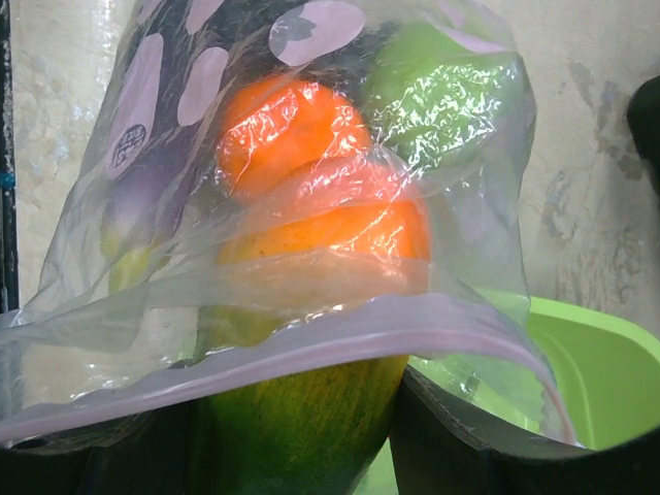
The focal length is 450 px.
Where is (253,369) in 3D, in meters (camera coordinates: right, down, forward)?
(-0.017, 0.027, 0.097)

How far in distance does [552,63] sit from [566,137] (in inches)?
1.99

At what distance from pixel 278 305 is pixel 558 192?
0.895 ft

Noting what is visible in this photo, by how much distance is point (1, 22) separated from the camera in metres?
0.261

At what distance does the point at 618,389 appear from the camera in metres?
0.272

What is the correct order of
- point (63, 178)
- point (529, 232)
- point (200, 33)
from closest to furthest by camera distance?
1. point (200, 33)
2. point (63, 178)
3. point (529, 232)

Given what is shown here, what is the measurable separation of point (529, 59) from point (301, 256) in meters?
0.274

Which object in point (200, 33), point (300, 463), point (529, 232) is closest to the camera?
point (300, 463)

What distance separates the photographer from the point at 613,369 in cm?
26.8

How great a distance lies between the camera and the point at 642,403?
0.260m

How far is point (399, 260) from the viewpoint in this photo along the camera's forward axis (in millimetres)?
113

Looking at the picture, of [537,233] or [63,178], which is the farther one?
[537,233]

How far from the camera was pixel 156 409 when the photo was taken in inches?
3.51

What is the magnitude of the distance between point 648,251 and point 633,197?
0.039 metres

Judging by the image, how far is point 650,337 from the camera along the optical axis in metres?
0.240

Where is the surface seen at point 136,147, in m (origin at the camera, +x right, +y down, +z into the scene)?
(-0.067, -0.035, 0.151)

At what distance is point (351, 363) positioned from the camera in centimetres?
9.9

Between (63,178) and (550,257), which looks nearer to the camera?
(63,178)

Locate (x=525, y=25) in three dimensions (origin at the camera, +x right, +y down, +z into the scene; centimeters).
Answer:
(13.0, -14.8, 30.7)

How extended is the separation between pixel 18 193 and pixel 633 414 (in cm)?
39.3

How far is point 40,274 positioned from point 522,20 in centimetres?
35.5

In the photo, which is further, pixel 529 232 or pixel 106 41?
pixel 529 232

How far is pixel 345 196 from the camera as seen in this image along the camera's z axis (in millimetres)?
118
